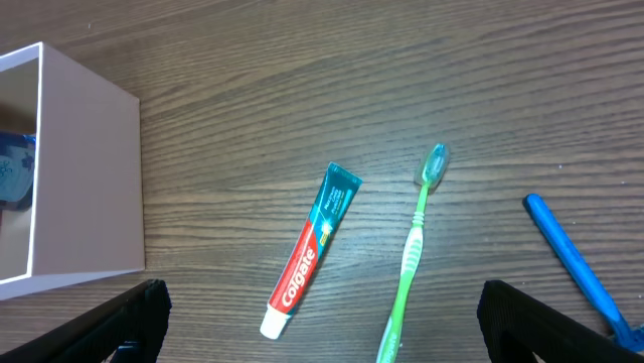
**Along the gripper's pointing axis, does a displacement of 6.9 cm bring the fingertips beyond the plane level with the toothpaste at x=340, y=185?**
No.

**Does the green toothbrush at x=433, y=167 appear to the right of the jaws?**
Yes.

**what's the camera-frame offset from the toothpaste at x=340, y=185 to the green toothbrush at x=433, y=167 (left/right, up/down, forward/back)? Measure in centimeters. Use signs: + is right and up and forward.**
[6.9, 1.3, -2.1]

